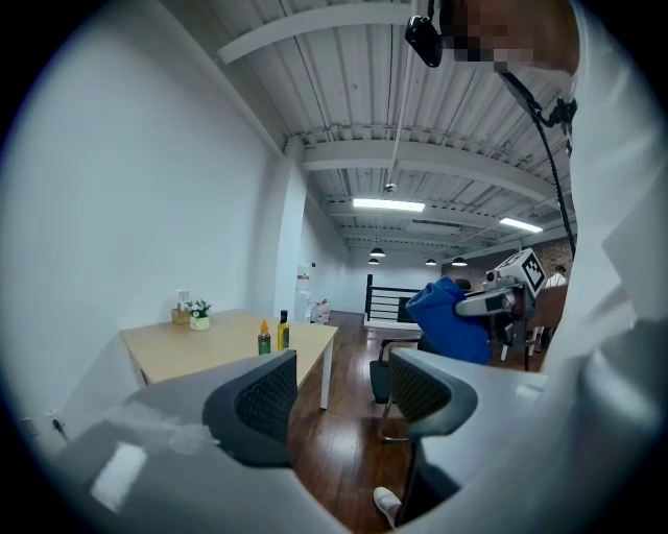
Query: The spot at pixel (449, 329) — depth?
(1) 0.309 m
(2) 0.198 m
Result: 2
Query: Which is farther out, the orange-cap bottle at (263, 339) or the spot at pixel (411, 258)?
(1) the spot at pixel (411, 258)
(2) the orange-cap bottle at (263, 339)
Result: 1
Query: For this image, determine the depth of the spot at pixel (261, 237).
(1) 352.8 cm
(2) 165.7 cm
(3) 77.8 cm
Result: 2
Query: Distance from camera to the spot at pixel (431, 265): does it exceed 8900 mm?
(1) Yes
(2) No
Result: 2
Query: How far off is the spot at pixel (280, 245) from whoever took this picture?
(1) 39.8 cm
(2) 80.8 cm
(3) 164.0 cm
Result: 3
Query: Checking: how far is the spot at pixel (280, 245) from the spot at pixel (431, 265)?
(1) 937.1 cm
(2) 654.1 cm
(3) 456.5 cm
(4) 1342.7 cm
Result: 3
